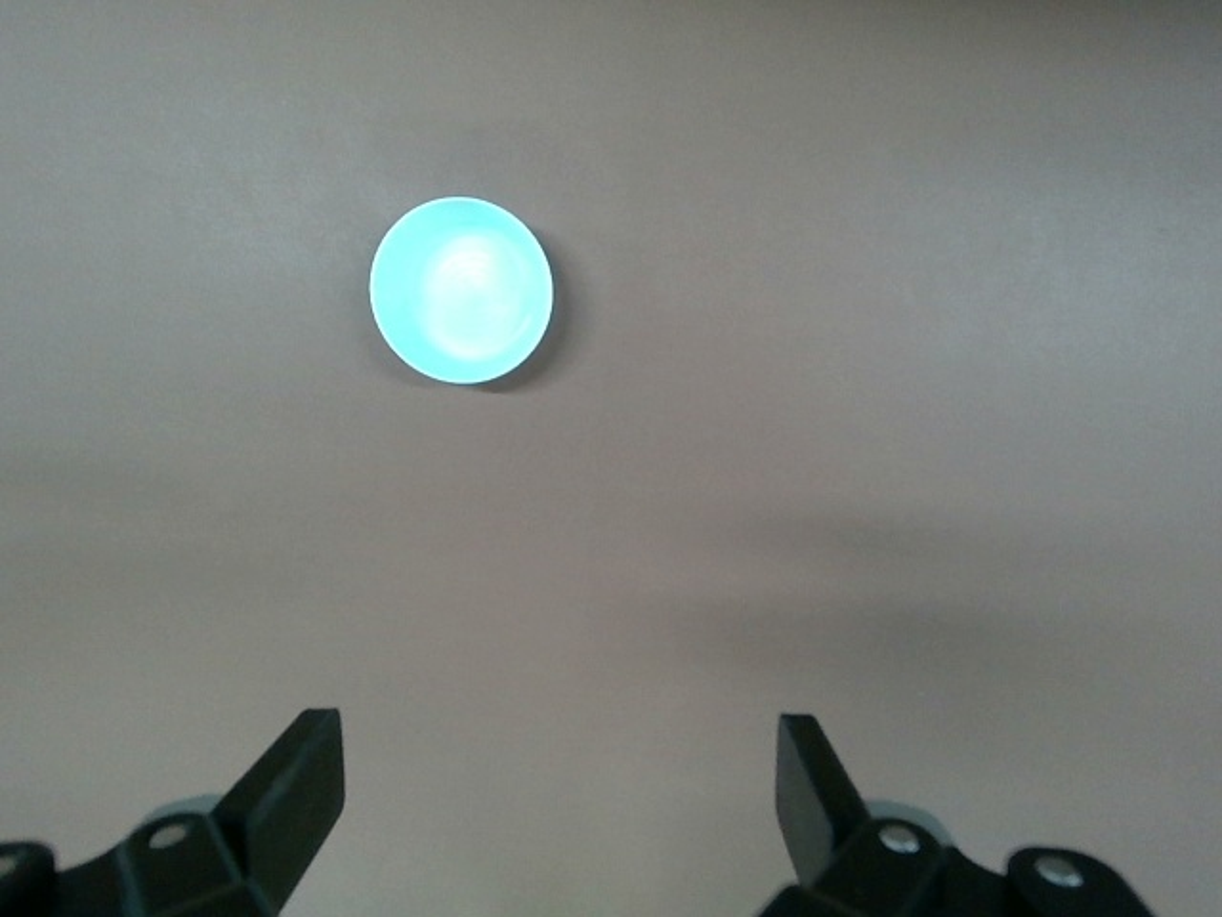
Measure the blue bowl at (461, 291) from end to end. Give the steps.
Physical size ≈ 12.4 cm
Endpoints: (461, 197), (461, 384)
Size in pixels = 384 − 197 = 187 px
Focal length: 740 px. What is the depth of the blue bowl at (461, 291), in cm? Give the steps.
Depth = focal length × physical size ÷ size in pixels = 740 × 12.4 ÷ 187 = 49.1 cm
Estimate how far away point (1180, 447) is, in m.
0.55
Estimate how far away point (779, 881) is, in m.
0.61
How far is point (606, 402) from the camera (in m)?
0.54
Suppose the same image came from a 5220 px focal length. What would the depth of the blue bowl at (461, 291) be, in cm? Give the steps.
Depth = focal length × physical size ÷ size in pixels = 5220 × 12.4 ÷ 187 = 346.1 cm
